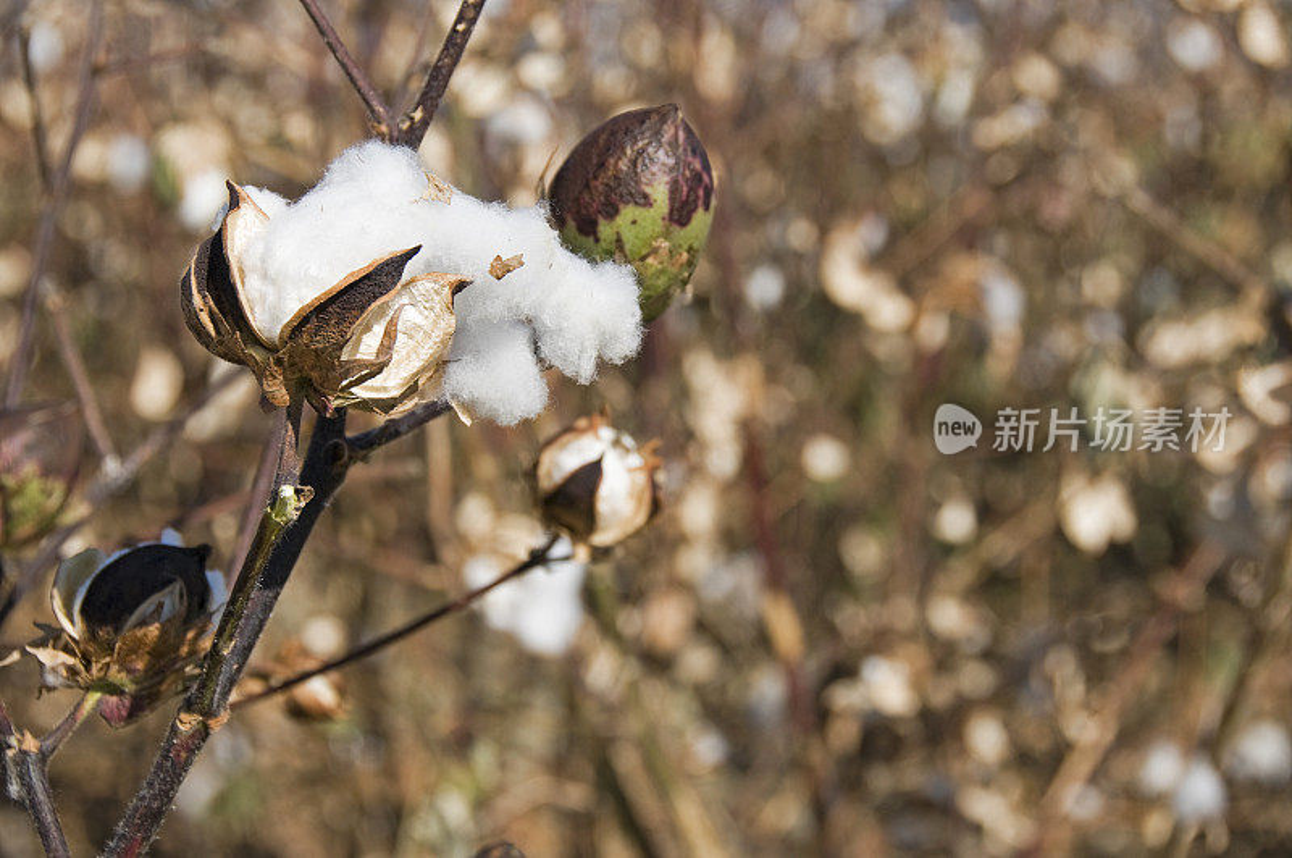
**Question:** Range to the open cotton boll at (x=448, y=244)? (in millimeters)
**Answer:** Somewhere near 293 millimeters.

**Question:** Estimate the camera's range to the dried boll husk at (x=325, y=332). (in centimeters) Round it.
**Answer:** The depth is 28 centimeters.

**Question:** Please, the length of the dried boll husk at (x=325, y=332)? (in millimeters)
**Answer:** I'd say 45 millimeters.

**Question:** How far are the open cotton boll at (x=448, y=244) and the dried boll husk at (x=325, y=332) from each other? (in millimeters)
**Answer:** About 26 millimeters apart.

